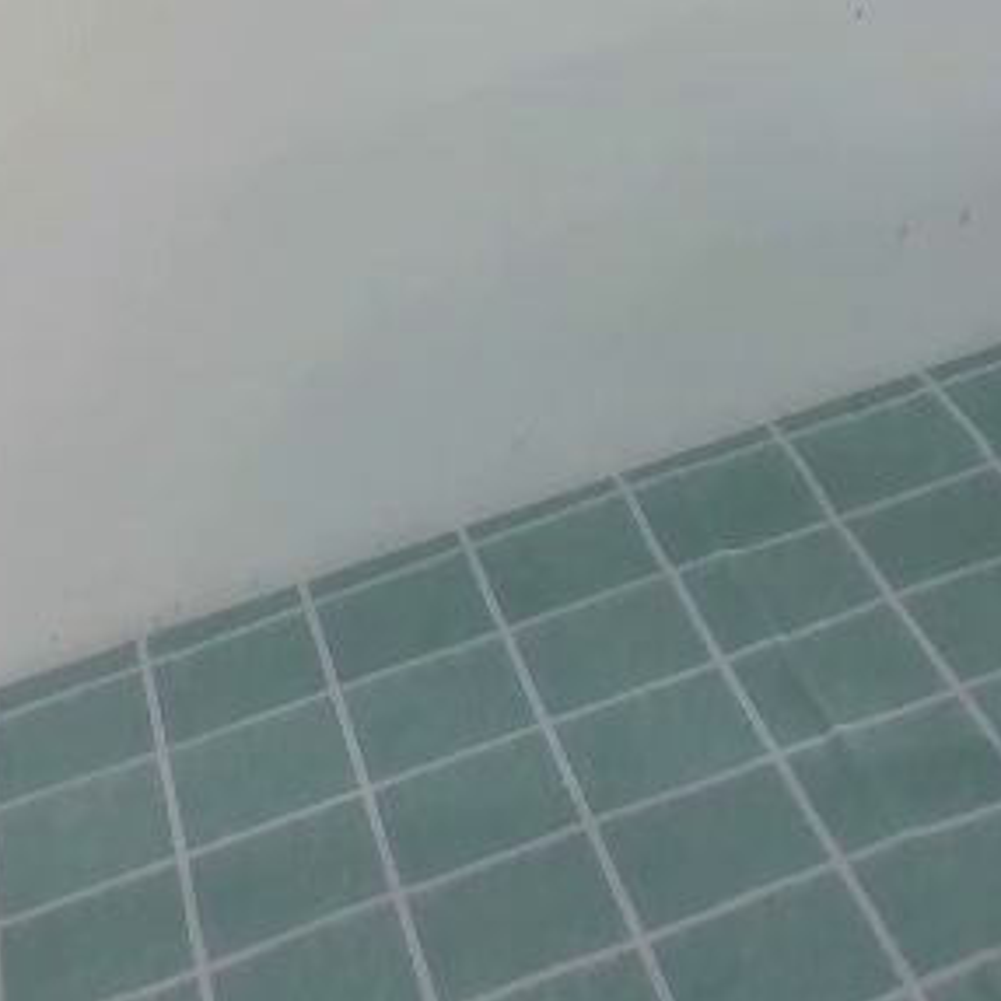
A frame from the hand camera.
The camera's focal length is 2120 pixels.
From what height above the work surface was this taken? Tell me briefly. The lens's height over the work surface is 35.0 cm.
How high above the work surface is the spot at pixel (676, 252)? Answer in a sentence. Measured up from the work surface, the spot at pixel (676, 252) is at 6.5 cm.
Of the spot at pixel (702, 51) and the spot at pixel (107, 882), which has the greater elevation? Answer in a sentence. Of the spot at pixel (702, 51) and the spot at pixel (107, 882), the spot at pixel (702, 51) is higher.
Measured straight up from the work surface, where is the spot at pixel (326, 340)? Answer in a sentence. Measured up from the work surface, the spot at pixel (326, 340) is at 7.4 cm.
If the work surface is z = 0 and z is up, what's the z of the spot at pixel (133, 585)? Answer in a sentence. Measured up from the work surface, the spot at pixel (133, 585) is at 1.6 cm.
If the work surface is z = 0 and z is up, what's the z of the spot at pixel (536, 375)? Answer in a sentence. Relative to the work surface, the height of the spot at pixel (536, 375) is 4.1 cm.
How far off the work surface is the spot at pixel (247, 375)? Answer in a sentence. Relative to the work surface, the height of the spot at pixel (247, 375) is 7.1 cm.
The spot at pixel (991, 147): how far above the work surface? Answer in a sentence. The spot at pixel (991, 147) is 6.5 cm above the work surface.
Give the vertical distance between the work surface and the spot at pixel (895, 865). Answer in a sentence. Measured up from the work surface, the spot at pixel (895, 865) is at 0.0 cm.
